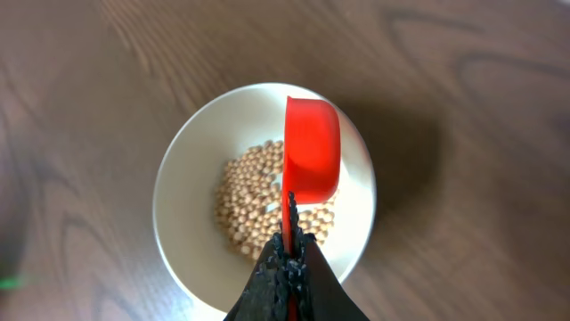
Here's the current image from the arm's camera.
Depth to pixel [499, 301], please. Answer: 23 cm
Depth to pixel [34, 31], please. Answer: 51 cm
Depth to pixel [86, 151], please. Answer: 40 cm
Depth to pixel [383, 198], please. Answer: 28 cm
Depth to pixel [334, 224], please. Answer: 24 cm
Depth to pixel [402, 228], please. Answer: 27 cm
